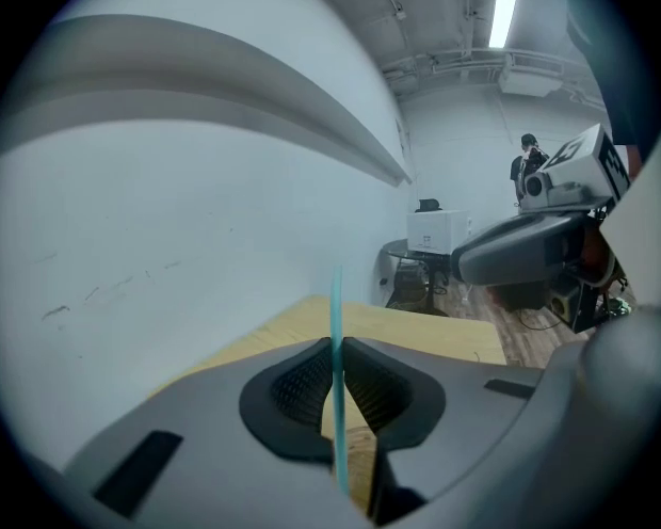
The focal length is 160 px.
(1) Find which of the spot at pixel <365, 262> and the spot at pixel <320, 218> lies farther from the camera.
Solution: the spot at pixel <365, 262>
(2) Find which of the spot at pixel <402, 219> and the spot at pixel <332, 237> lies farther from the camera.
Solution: the spot at pixel <402, 219>
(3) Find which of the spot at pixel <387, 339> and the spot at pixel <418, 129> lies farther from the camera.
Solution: the spot at pixel <418, 129>
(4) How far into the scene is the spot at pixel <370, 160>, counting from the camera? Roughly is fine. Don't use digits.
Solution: one hundred twelve centimetres
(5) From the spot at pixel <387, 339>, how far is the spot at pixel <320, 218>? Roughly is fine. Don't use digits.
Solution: fifty-three centimetres
